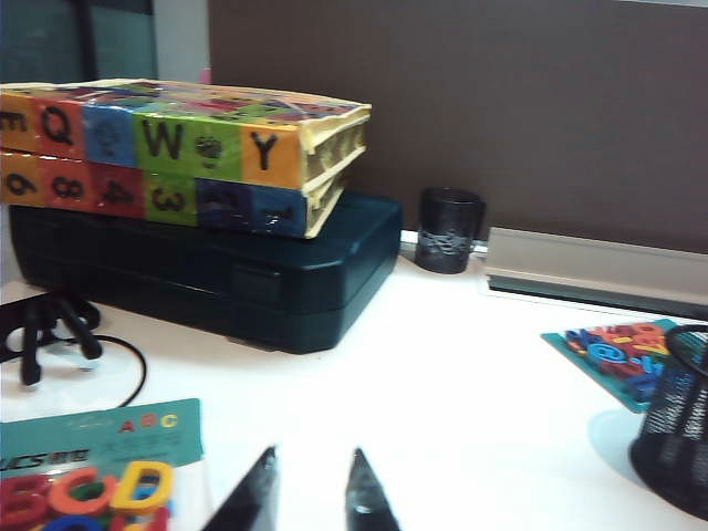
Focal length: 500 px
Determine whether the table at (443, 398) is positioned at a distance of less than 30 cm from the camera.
no
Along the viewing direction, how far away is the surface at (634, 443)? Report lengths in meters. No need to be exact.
About 0.37 m.
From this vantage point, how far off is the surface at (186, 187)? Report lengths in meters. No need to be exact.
That's 0.46 m.
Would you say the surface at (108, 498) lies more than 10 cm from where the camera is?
yes
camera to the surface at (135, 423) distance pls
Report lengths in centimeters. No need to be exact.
31 cm or so.
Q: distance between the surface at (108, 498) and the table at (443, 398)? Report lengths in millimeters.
It's about 252 mm.
